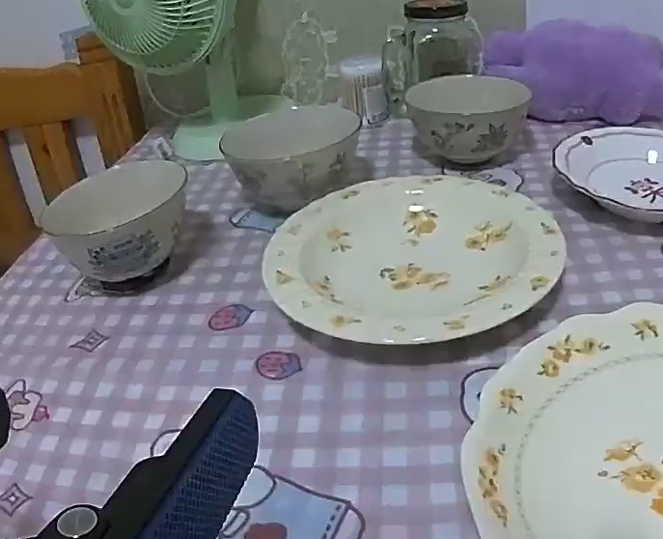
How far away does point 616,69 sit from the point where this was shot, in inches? 23.1 inches
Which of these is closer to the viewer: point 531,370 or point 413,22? point 531,370
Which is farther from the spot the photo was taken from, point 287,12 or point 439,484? point 287,12
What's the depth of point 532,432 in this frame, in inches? 10.8 inches
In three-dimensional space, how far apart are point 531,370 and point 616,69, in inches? 18.2 inches
